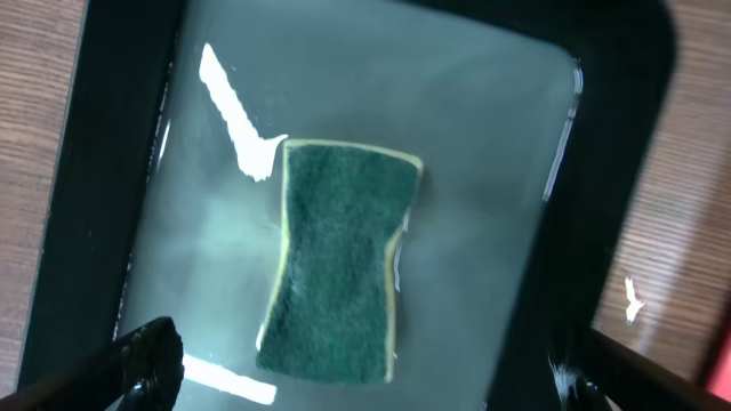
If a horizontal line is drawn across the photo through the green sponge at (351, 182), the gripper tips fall below it.
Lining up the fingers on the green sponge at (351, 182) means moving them 0.5 centimetres to the left and 2.2 centimetres up.
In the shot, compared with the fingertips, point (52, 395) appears lower.
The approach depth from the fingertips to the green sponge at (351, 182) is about 5.1 centimetres.
